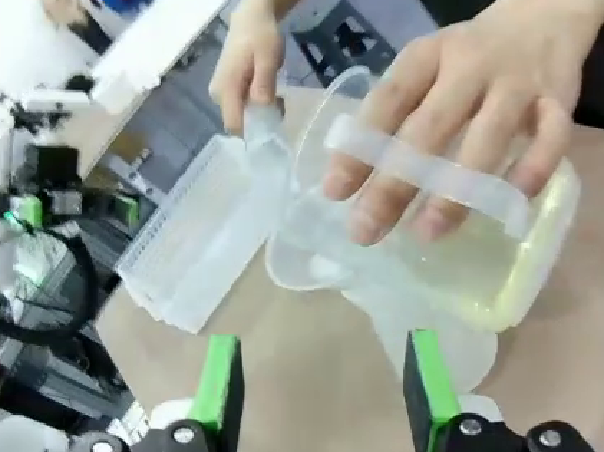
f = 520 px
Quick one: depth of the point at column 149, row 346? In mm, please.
778 millimeters
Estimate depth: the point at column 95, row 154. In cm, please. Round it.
158 centimeters
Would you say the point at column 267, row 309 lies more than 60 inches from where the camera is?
No
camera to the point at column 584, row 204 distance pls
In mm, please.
472 millimeters
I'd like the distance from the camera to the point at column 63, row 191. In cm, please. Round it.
50 centimeters
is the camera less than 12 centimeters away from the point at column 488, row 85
No
